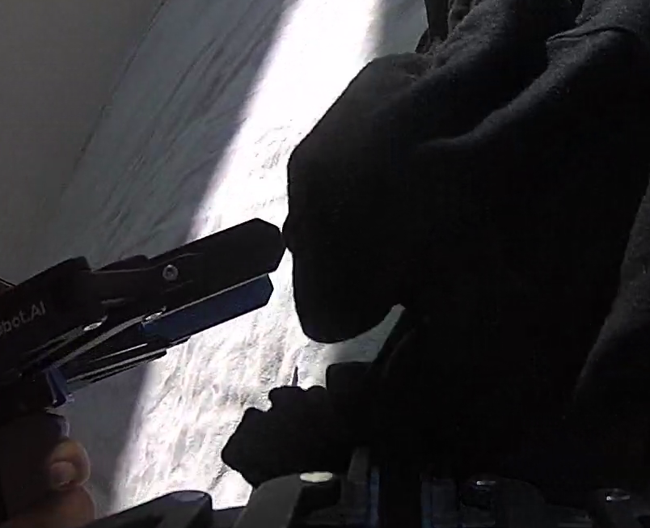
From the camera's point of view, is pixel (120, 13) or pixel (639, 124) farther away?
Pixel (120, 13).
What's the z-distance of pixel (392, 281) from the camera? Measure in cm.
14.7 centimetres.
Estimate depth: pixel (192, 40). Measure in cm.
64.7 centimetres.
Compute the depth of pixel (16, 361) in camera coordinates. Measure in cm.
16.1 centimetres.
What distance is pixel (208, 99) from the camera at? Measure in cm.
49.2 centimetres.
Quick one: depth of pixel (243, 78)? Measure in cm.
44.6 centimetres.
